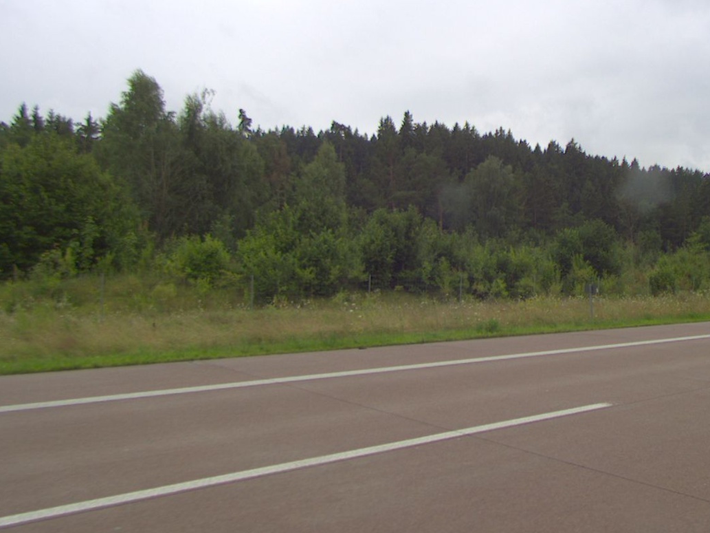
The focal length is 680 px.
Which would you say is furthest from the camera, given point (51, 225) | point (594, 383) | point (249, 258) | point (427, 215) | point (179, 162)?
point (179, 162)

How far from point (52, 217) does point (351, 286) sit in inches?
565

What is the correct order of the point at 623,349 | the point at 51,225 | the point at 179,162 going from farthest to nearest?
the point at 179,162, the point at 51,225, the point at 623,349

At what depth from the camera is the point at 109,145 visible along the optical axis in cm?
4983

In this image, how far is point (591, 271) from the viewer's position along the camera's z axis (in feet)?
137

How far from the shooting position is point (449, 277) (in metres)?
36.4

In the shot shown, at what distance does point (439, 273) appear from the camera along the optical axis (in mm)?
40110

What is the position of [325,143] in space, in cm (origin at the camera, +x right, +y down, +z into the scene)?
(-252, -1094, 6398)

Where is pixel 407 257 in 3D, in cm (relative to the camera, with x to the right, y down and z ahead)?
(310, -48, 3876)

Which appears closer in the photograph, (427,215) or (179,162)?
(427,215)

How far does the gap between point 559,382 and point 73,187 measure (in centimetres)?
3043

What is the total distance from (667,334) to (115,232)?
88.4ft

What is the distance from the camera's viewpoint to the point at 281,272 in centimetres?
3103

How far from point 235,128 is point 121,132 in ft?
23.3

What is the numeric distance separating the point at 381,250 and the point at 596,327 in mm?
19578

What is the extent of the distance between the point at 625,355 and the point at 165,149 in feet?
129

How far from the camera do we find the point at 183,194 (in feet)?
160

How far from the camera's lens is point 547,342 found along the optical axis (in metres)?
14.2

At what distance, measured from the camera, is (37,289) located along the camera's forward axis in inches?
1120

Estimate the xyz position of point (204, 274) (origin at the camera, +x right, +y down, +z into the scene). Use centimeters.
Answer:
(-678, 33, 3239)

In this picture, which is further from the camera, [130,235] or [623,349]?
[130,235]

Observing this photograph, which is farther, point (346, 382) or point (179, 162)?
point (179, 162)

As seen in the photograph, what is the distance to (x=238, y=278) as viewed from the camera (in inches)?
1329
